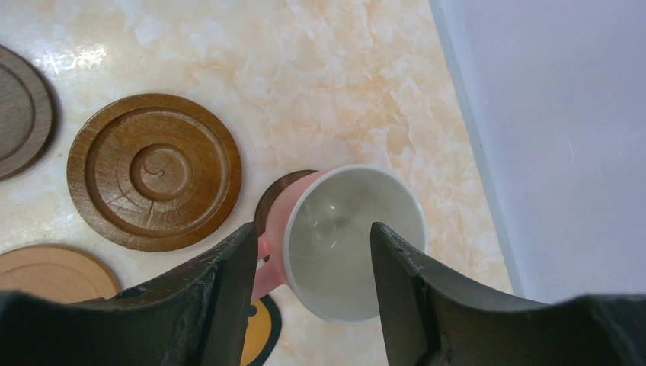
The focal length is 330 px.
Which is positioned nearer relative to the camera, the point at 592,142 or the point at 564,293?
the point at 592,142

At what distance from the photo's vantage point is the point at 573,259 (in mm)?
299

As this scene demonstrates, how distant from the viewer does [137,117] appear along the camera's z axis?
0.22 metres

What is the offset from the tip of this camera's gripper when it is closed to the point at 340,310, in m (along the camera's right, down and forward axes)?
(0.013, 0.044, 0.021)

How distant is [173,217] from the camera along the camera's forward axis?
0.23 m

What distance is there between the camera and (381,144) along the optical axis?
29.8cm

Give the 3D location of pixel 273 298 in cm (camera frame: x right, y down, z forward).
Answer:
(-4.0, 8.9, 25.9)

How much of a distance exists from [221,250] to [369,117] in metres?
0.22

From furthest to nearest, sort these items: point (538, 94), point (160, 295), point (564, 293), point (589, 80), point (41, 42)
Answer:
point (564, 293)
point (538, 94)
point (589, 80)
point (41, 42)
point (160, 295)

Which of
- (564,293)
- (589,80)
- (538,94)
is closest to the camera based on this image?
(589,80)

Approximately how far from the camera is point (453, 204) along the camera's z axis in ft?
1.07

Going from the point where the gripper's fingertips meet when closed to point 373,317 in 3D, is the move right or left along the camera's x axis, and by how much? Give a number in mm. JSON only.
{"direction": "right", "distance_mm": 30}

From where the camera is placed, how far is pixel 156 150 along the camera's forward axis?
22.9cm

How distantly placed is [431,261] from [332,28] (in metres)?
0.24

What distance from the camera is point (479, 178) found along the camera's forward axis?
1.105 ft

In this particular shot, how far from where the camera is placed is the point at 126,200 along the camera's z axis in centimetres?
22.2

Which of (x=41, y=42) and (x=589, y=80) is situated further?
(x=589, y=80)

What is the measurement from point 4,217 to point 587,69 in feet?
1.34

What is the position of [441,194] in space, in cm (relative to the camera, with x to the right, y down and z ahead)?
(11.5, 0.8, 32.0)

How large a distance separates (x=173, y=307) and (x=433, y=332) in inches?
2.10

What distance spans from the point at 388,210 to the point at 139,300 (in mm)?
149

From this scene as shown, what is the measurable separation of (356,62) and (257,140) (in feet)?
0.38

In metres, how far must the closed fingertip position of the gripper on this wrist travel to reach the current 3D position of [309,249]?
0.11

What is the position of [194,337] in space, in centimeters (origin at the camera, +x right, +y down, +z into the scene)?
(-2.9, 3.4, 7.3)

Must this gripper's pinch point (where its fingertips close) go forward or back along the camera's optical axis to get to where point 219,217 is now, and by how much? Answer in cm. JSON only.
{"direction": "forward", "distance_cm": 9.1}

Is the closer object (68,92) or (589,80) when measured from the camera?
(68,92)

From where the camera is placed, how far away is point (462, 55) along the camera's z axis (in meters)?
0.33
